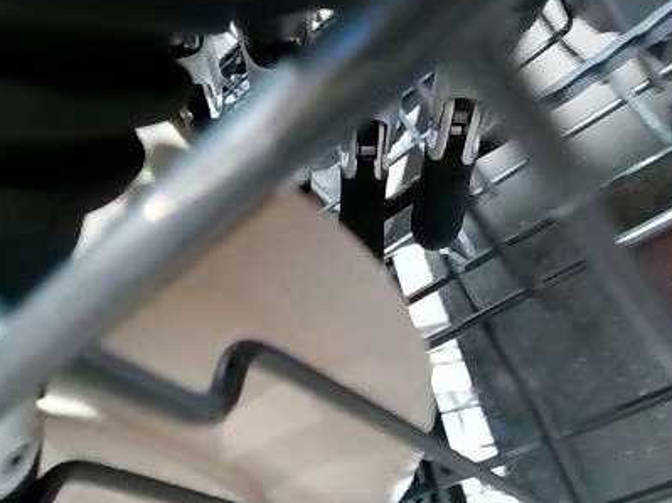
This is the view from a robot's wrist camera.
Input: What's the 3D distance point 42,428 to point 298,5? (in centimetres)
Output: 9.0 centimetres.
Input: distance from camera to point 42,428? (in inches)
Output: 3.8 inches.
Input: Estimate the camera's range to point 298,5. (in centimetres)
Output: 8.8 centimetres.
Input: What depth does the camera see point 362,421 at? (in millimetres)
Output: 131 millimetres.
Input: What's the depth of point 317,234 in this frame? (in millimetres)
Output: 119 millimetres.
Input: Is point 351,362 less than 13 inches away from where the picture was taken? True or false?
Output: True.
